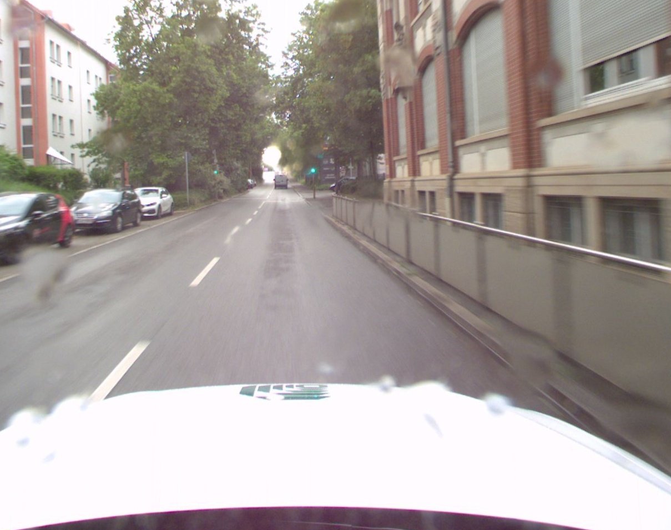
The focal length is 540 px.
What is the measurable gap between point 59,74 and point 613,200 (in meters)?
40.1

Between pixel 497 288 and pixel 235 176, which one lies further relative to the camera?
pixel 235 176

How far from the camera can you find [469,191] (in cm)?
1308

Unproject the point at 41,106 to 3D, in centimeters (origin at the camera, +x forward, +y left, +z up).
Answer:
(3233, 1937, 1013)

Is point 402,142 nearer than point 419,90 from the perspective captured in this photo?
No

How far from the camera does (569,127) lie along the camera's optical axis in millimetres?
8694

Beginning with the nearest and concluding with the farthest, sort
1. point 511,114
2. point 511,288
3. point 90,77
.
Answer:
1. point 511,288
2. point 511,114
3. point 90,77

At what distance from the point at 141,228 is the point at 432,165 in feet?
32.4

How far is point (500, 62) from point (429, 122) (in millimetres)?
5729

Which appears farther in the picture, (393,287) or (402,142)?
(402,142)

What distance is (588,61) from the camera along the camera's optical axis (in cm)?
830

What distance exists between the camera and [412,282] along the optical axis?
8062 mm

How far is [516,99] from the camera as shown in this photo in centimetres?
991

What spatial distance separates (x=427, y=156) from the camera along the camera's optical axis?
16.8 m

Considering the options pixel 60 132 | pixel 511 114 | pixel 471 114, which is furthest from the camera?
pixel 60 132

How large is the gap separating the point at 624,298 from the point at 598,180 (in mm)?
4657

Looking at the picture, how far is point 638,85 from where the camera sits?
7319mm

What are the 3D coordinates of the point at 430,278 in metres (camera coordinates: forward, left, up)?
(7.96, -1.31, -0.14)

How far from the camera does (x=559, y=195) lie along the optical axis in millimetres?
9214

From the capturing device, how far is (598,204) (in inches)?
315

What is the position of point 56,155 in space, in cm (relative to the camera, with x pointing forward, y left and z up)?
(3463, 1931, 737)

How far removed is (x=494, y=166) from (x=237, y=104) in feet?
131

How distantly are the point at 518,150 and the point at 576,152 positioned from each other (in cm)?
159
